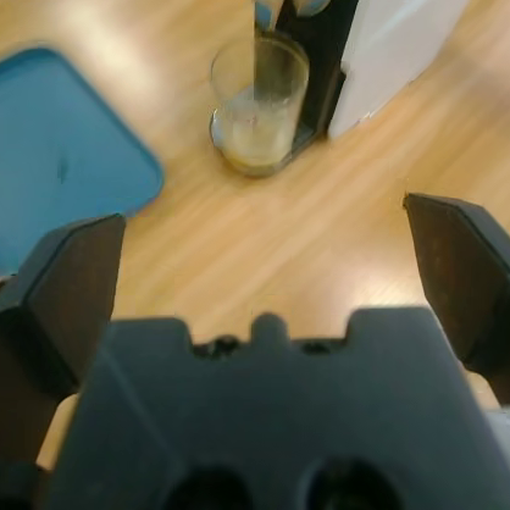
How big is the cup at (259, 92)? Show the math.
Actual size ≈ 11.7 cm
Edge pixels: (259, 33), (259, 176)
Apparent size = 176 - 33 = 143 px
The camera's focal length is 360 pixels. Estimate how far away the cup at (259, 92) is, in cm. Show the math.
Depth = focal length × actual size / apparent size = 360 × 11.7 / 143 = 29.5 cm
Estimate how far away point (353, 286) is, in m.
0.321
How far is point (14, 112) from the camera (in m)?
0.364
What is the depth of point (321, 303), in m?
0.314
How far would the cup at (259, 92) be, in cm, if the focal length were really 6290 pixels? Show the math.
Depth = focal length × actual size / apparent size = 6290 × 11.7 / 143 = 514.6 cm
